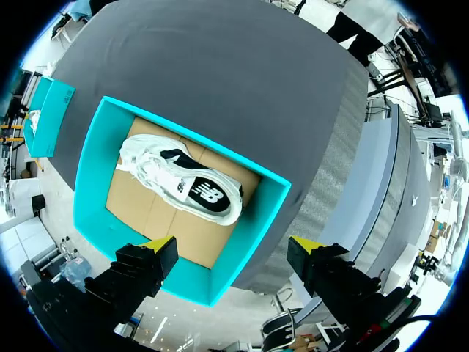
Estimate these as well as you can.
Give me the width of the sneaker, please.
A. 9 centimeters
B. 5 centimeters
A

Depth of the sneaker from the viewer?
A. 47 centimeters
B. 25 centimeters
B

